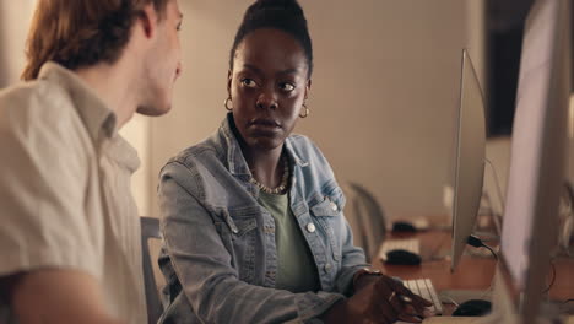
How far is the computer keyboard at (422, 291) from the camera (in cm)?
139.6
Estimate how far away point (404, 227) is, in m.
2.899
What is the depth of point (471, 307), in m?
1.139
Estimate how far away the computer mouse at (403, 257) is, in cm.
193.8
